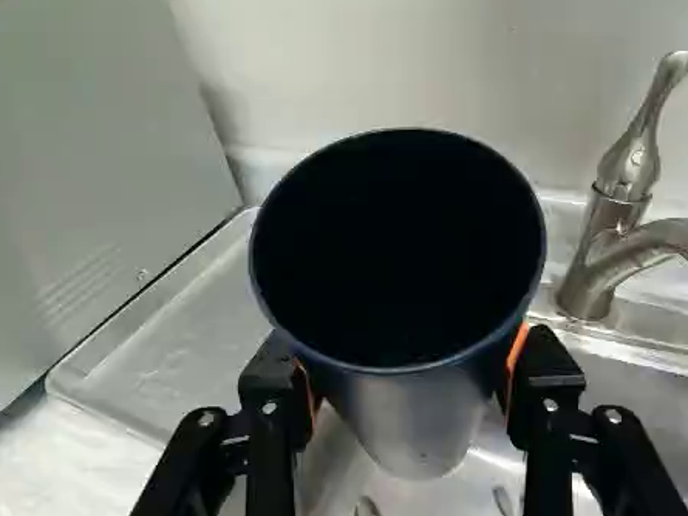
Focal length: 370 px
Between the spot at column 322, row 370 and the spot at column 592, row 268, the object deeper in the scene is the spot at column 592, row 268.
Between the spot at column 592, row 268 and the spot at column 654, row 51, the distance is twenty-one centimetres.
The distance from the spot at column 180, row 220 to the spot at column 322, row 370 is forty-six centimetres.
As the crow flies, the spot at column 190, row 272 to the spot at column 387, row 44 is thirty-seven centimetres.
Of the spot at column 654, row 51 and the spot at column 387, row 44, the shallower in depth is the spot at column 654, row 51.
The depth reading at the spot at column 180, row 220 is fifty centimetres.
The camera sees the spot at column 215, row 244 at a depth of fifty-five centimetres.
